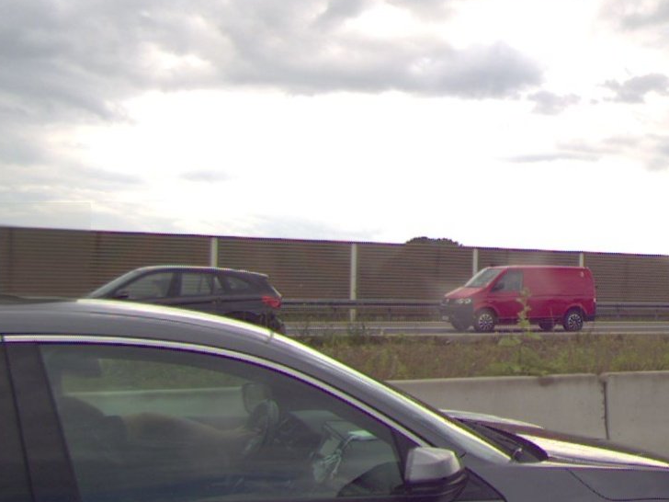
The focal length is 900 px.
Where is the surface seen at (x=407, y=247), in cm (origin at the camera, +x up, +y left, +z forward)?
(13, -289, 3561)

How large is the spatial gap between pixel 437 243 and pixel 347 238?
3602 millimetres

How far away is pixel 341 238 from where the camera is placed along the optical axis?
34.9 meters

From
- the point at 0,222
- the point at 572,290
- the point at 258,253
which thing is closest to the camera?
the point at 572,290

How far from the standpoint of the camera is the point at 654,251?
38.9 meters

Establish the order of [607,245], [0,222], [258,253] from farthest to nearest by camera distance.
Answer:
[607,245] > [258,253] > [0,222]

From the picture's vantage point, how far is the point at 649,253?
127 feet

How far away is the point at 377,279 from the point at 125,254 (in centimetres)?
874

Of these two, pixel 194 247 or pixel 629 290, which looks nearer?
pixel 194 247

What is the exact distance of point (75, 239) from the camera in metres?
32.4

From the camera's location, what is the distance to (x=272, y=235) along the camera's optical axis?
34.1m

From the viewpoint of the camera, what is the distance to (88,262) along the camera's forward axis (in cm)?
3254

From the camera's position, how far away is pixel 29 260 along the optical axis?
1261 inches

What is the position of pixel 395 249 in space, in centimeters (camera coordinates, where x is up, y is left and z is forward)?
(4, -244, 3548)

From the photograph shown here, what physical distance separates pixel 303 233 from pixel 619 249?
45.6 ft

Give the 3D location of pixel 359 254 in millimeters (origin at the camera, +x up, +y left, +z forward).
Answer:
(-132, -1068, 35070)

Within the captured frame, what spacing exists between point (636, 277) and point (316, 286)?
2529 cm

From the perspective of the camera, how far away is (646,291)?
1521 inches

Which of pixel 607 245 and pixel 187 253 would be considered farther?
pixel 607 245

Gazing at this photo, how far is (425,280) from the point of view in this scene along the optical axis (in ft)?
117

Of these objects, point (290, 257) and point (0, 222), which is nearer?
point (0, 222)

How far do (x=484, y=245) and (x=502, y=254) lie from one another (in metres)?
0.86

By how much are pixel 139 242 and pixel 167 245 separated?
2.87 ft
